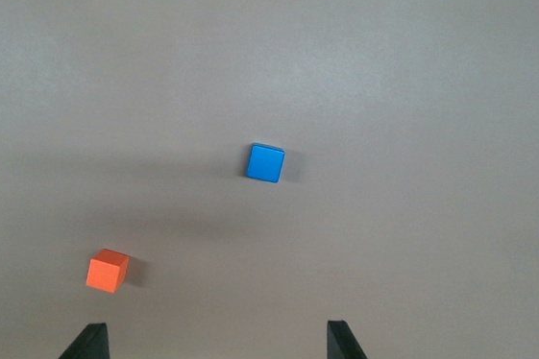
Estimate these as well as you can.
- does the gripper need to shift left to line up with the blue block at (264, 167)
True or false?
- False.
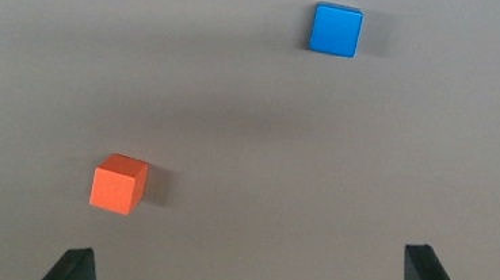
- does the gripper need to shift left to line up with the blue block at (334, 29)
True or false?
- False.
